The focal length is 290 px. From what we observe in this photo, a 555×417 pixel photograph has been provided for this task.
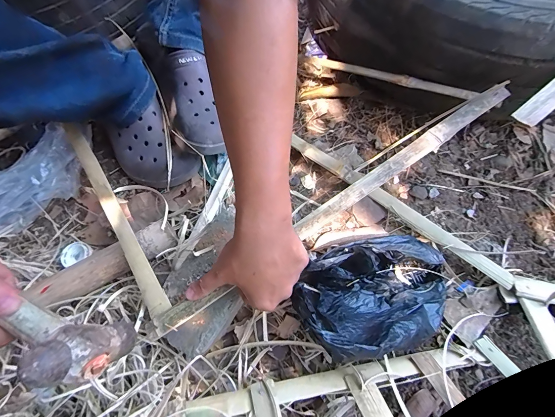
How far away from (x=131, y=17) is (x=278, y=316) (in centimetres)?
57.9

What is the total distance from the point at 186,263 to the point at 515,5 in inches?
18.74

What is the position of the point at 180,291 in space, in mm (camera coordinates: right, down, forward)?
(-117, 100, 354)

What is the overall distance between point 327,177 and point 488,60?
246 millimetres

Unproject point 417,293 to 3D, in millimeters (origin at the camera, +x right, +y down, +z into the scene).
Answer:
(186, 112, 390)

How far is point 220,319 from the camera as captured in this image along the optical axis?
1.139ft

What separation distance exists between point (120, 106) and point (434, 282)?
19.70 inches

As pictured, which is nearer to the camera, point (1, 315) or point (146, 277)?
point (1, 315)

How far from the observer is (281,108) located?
243mm

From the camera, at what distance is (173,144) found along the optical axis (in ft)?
1.461

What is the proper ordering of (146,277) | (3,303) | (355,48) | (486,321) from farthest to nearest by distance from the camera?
(355,48), (486,321), (146,277), (3,303)

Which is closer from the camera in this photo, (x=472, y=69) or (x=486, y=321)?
(x=472, y=69)

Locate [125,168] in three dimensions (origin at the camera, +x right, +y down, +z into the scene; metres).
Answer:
(-0.241, -0.064, 0.466)

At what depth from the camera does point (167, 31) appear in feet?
1.410

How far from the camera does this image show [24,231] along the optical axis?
44.2cm

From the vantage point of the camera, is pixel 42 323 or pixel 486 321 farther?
pixel 486 321

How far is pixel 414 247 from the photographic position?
1.277 ft

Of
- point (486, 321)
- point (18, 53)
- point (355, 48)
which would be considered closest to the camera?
point (18, 53)

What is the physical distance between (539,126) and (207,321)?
597 millimetres

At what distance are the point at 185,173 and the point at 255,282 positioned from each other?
24.5 cm

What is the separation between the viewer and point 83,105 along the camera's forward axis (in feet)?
1.101

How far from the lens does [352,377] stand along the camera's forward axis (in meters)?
0.332

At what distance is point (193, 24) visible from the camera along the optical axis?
436mm
